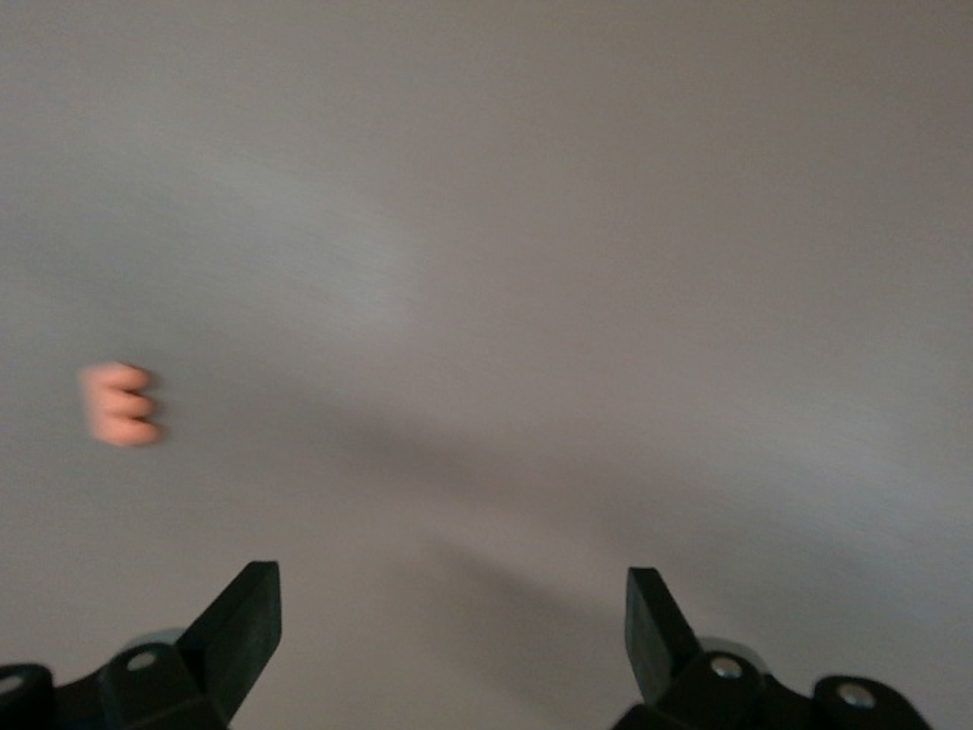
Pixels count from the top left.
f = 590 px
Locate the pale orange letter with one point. (120,403)
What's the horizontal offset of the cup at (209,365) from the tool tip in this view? Not in frame
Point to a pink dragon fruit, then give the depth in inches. Not in the image
